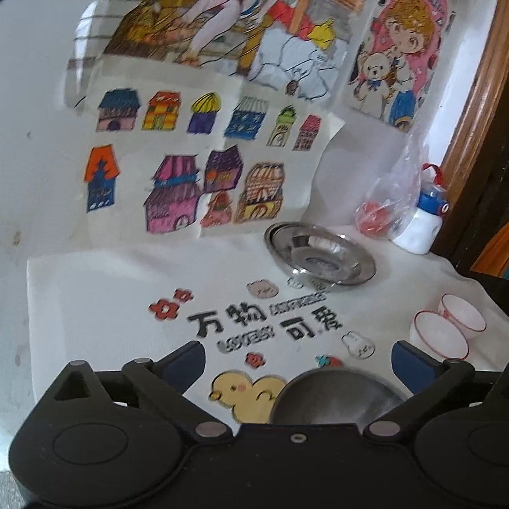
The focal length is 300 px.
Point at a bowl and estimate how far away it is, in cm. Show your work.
Pixel: (322, 259)
Edges: (264, 240), (372, 276)
Size in pixels = √((372 − 264)² + (276 − 240)²) = 114 px
Physical size ≈ 15.7 cm
Distance = focal length × physical size ÷ size in pixels = 300 × 15.7 ÷ 114 = 41.3 cm
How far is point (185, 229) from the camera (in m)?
0.392
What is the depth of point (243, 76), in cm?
30.2
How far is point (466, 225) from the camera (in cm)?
79.3
